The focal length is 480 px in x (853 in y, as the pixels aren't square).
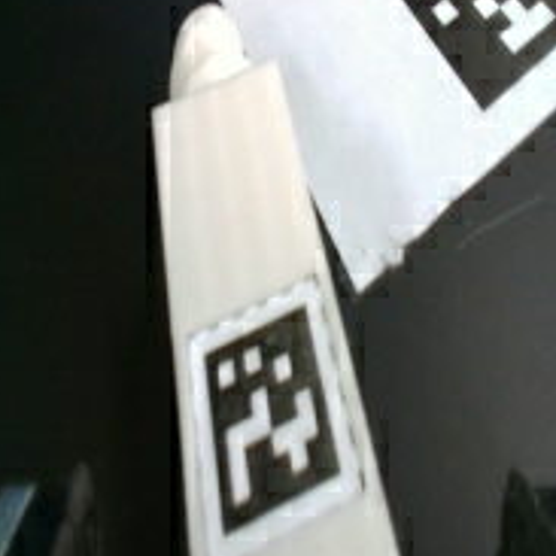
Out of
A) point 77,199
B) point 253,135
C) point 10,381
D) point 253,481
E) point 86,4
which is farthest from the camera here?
point 86,4

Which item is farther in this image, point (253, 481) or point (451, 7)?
point (451, 7)

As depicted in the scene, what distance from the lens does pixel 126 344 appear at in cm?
12.6

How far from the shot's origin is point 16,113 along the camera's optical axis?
163 mm

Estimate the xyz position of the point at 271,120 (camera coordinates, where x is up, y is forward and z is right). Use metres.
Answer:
(0.019, 0.104, -0.001)

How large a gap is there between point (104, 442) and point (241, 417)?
53 millimetres

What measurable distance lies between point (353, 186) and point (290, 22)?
48 millimetres

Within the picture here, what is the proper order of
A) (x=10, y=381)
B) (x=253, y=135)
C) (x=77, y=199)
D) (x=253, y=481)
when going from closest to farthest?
(x=253, y=481) < (x=253, y=135) < (x=10, y=381) < (x=77, y=199)

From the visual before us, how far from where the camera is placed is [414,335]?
119 mm

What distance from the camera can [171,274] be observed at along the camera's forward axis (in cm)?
9.1

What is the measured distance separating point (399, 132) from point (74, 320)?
0.097 metres

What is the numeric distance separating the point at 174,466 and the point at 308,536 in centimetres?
5.0

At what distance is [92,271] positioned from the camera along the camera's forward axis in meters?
0.136

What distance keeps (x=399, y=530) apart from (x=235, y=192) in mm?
53

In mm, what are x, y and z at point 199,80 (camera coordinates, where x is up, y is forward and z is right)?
(28, 120, -20)

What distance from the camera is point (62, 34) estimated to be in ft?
0.579

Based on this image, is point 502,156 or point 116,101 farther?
point 116,101

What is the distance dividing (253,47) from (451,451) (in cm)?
9.8

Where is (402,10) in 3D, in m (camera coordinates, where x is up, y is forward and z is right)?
(0.050, 0.161, 0.042)

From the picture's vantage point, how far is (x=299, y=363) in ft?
0.269

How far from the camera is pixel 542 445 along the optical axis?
107 mm

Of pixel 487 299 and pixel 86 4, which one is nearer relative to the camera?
pixel 487 299

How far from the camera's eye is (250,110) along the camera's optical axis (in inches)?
4.15
